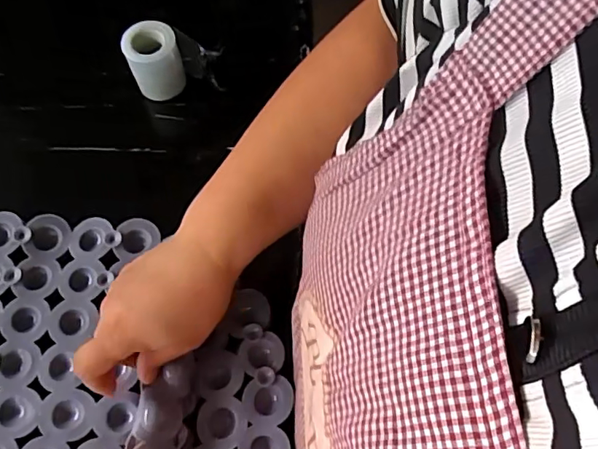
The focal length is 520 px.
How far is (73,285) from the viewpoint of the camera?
44.5cm

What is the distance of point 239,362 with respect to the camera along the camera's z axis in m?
0.417

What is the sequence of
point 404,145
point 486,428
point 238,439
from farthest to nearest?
point 238,439 > point 404,145 > point 486,428

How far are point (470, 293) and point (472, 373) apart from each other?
0.027m

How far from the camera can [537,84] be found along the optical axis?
19.4 cm

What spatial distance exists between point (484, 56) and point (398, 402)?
0.139 metres

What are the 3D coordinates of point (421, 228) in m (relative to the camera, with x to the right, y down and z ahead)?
(0.049, 0.002, 0.209)

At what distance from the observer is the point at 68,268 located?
45.2 cm

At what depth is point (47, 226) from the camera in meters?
0.469

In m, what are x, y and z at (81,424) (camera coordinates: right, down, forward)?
(-0.169, 0.156, 0.392)

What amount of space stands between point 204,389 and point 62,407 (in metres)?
0.112

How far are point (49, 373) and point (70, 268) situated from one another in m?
0.092

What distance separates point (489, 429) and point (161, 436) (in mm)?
286

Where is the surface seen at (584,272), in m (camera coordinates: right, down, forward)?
(0.083, 0.014, 0.152)

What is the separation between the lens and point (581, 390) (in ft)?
0.444

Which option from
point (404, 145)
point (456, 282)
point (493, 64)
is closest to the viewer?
point (456, 282)

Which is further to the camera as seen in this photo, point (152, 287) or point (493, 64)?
point (152, 287)

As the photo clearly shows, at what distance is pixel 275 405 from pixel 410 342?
0.237 meters

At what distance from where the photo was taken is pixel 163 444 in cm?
37.3

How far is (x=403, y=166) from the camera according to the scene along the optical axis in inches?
9.32

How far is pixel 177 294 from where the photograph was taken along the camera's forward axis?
351 millimetres

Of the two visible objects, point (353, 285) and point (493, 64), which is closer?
point (493, 64)

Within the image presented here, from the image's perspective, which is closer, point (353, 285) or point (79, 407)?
point (353, 285)
